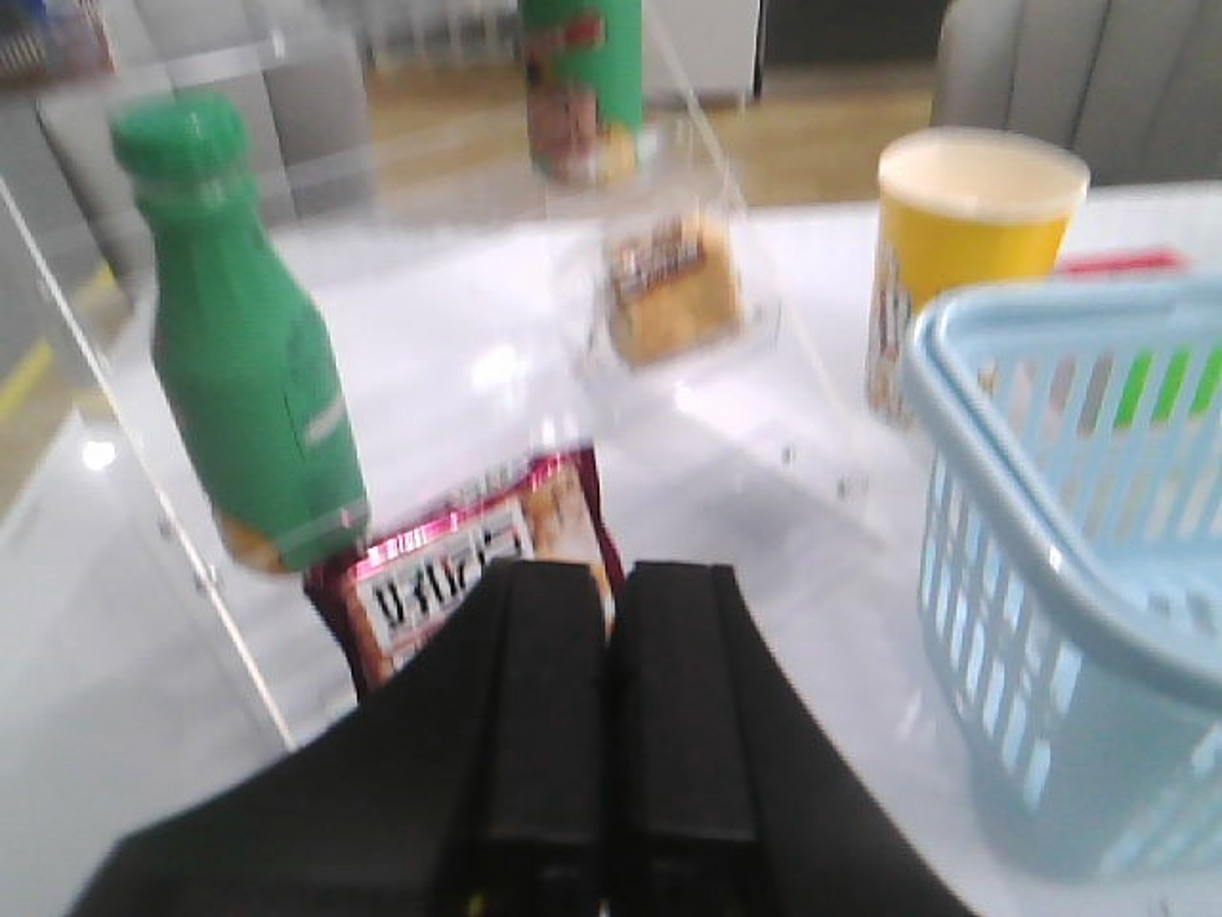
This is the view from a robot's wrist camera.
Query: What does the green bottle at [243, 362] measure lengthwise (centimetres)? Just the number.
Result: 19.0
